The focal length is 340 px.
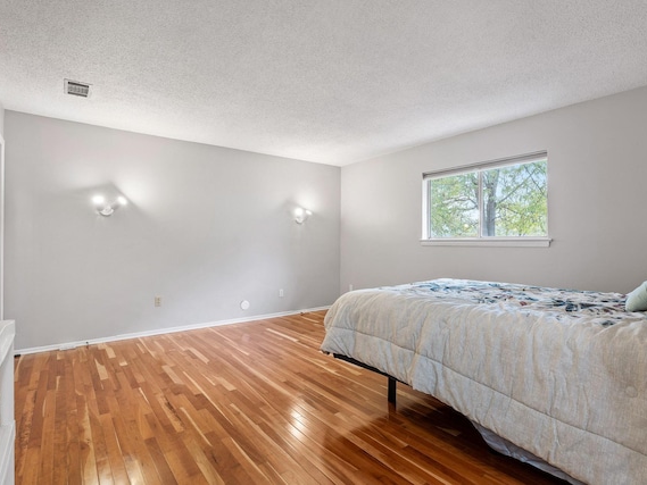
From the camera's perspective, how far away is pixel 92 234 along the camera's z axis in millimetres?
3884

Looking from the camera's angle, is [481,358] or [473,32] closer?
[481,358]

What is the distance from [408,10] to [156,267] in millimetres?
3801

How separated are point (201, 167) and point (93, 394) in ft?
9.63

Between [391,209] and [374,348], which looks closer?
[374,348]

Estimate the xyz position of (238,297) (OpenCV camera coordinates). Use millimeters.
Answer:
(-1208, 773, 4876)

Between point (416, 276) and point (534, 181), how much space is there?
1795mm

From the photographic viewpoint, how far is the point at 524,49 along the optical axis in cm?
234

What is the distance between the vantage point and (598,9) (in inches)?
76.1

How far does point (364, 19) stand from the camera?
205 cm

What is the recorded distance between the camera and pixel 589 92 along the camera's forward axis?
300 cm

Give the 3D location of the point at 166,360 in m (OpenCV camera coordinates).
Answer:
(-1.50, 1.13, 3.29)

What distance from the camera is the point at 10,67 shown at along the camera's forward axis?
2.63 metres

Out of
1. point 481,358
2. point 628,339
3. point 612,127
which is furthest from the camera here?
point 612,127

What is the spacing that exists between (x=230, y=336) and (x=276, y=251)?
1.57 meters

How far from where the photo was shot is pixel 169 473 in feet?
5.59

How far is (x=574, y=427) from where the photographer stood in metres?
1.41

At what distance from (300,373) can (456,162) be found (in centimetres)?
305

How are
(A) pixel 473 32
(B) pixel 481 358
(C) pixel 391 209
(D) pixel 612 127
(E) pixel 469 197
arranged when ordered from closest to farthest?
(B) pixel 481 358 < (A) pixel 473 32 < (D) pixel 612 127 < (E) pixel 469 197 < (C) pixel 391 209

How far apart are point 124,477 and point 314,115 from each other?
128 inches

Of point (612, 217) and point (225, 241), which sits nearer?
point (612, 217)

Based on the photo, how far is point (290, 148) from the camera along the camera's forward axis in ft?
16.0

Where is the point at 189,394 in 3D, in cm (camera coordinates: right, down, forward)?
(-100, 113, 256)
